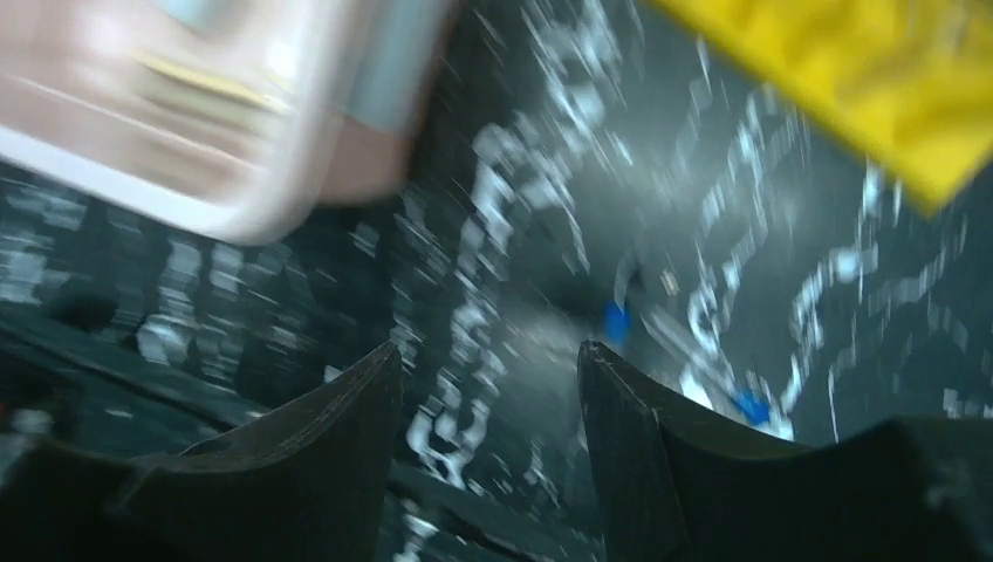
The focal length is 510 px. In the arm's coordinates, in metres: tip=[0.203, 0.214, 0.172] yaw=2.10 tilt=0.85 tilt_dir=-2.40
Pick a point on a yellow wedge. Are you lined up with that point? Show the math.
Yellow wedge: at (868, 83)
Going straight down, the gripper lands at: (543, 303)
Error right in the image ≈ 0.159 m
Error up in the image ≈ 0.108 m
Image right, in the arm's axes = (cos(yaw), sin(yaw)) = (cos(2.10), sin(2.10)) = (-0.505, 0.863)
Image up, in the arm's axes = (-sin(yaw), cos(yaw)) = (-0.863, -0.505)
Move = error right × image right + error up × image up = 0.159 × (-0.505, 0.863) + 0.108 × (-0.863, -0.505) = (-0.173, 0.083) m
Goal = tip + move = (0.203, 0.214) + (-0.173, 0.083) = (0.030, 0.297) m
Distance to move = √((-0.173)² + 0.083²) = 0.192 m
Lined up (within 0.02 m)? 0.192 ≥ 0.02, so no
